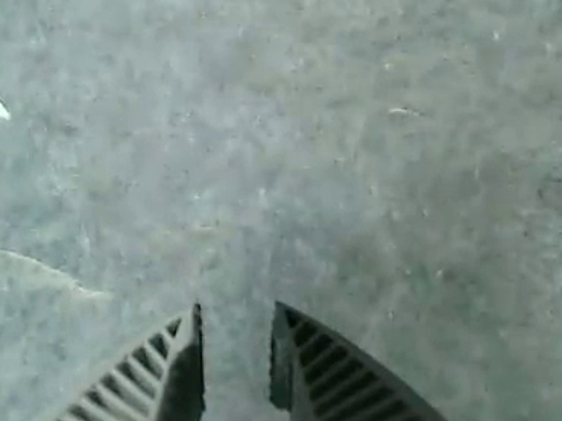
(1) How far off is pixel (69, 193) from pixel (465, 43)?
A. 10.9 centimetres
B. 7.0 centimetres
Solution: A
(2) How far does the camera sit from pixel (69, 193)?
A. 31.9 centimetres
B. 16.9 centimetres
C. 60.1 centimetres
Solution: B
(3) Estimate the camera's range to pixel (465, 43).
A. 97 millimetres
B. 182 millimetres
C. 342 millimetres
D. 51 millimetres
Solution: B
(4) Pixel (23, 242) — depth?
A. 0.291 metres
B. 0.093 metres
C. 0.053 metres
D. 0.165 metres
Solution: D
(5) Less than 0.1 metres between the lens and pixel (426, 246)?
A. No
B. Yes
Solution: A
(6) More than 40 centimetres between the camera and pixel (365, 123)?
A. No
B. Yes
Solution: A
